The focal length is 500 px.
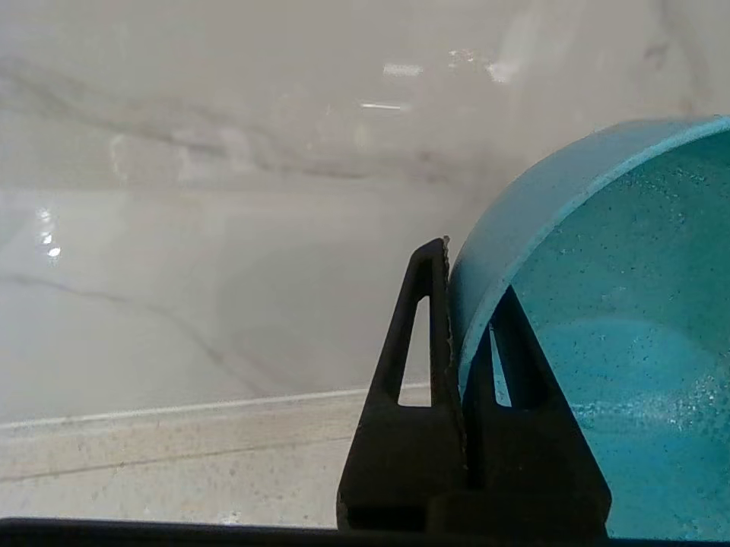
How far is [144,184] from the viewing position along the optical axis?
1.150 ft

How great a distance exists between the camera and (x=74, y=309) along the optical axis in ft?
1.046

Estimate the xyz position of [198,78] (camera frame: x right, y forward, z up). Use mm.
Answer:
(-110, 340, 131)

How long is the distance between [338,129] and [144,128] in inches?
5.20

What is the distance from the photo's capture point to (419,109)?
355 mm

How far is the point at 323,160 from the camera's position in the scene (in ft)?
1.195

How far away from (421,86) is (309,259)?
0.148m

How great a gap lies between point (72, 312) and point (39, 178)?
0.087 meters

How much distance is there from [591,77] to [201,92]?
26.0cm

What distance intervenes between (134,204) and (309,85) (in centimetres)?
14.5

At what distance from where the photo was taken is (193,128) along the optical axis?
0.358 metres

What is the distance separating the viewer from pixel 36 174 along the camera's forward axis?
0.324 m

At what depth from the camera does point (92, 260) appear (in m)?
0.327

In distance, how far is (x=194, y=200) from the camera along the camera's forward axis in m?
0.356

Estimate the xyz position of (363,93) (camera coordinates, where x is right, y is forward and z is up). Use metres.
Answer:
(0.000, 0.355, 0.129)

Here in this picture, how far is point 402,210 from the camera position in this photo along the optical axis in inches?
13.21

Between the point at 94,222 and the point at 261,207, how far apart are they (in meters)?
0.106

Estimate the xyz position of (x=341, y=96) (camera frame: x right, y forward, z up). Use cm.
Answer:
(-1.6, 35.7, 12.7)
